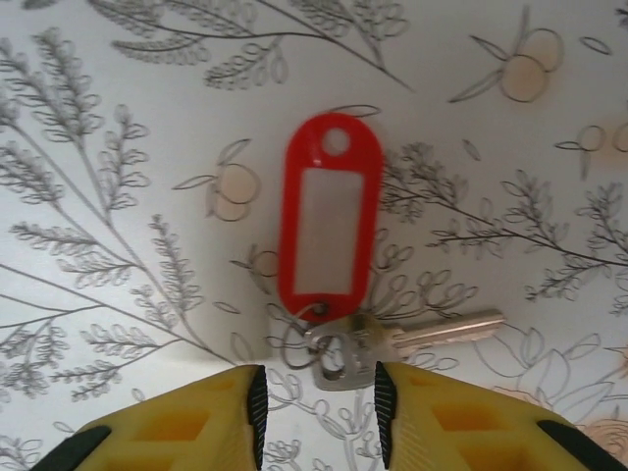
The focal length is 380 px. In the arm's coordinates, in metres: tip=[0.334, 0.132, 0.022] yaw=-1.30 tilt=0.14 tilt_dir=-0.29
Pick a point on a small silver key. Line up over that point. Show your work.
Small silver key: at (369, 342)
Spot straight below the gripper: (318, 356)
Error right in the picture ≈ 0.014 m
Error up in the picture ≈ 0.003 m
Picture right, in the arm's axes = (cos(yaw), sin(yaw)) = (cos(-1.30), sin(-1.30)) = (0.267, -0.964)
Picture up, in the arm's axes = (-sin(yaw), cos(yaw)) = (0.964, 0.267)
Move = error right * picture right + error up * picture up = 0.014 * (0.267, -0.964) + 0.003 * (0.964, 0.267) = (0.007, -0.013) m
Goal = tip + move = (0.334, 0.132) + (0.007, -0.013) = (0.341, 0.119) m
Distance to move = sqrt(0.007^2 + (-0.013)^2) = 0.015 m
Lined up already (within 0.02 m)? 0.015 < 0.02, so yes
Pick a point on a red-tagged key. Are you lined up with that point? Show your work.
Red-tagged key: at (330, 183)
Spot straight below the gripper: (318, 356)
Error right in the picture ≈ 0.004 m
Error up in the picture ≈ 0.047 m
Picture right, in the arm's axes = (cos(yaw), sin(yaw)) = (cos(-1.30), sin(-1.30)) = (0.267, -0.964)
Picture up, in the arm's axes = (-sin(yaw), cos(yaw)) = (0.964, 0.267)
Move = error right * picture right + error up * picture up = 0.004 * (0.267, -0.964) + 0.047 * (0.964, 0.267) = (0.046, 0.009) m
Goal = tip + move = (0.334, 0.132) + (0.046, 0.009) = (0.380, 0.141) m
Distance to move = sqrt(0.046^2 + 0.009^2) = 0.047 m
Lined up (within 0.02 m)? 0.047 >= 0.02, so no
